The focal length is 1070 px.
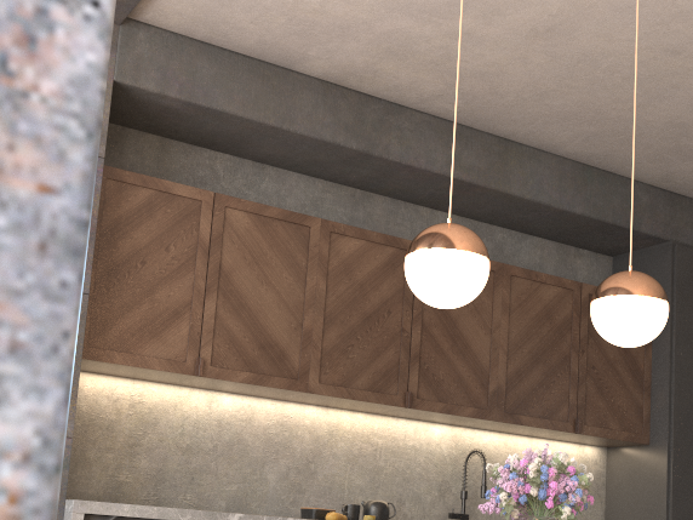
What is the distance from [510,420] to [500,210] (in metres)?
1.19

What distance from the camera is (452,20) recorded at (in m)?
4.63

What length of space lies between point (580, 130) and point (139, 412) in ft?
8.75

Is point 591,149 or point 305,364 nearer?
point 305,364

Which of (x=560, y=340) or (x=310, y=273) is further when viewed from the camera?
(x=560, y=340)

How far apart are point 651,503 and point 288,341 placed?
2450 millimetres

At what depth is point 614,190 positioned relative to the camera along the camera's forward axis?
20.2ft

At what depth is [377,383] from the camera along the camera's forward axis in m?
5.27

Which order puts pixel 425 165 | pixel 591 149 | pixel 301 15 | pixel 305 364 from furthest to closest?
pixel 591 149, pixel 425 165, pixel 305 364, pixel 301 15

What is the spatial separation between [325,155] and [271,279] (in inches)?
28.9

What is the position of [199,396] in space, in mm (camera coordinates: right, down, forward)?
(-713, 662, 5147)

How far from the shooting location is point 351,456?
551cm

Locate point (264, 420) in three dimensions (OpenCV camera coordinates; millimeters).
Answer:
(-409, 798, 5300)

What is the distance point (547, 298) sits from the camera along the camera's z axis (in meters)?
5.94

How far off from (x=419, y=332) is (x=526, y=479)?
2547mm

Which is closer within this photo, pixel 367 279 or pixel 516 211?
pixel 367 279

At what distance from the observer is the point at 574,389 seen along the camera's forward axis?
5908 millimetres

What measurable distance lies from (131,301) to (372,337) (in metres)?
1.24

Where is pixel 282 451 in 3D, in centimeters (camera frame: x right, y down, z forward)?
(-32, 96, 531)

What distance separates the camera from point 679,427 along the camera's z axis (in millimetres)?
6045

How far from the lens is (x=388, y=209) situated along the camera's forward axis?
5.93 metres

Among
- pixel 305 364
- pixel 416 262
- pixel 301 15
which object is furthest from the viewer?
pixel 305 364

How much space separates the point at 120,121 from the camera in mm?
5183
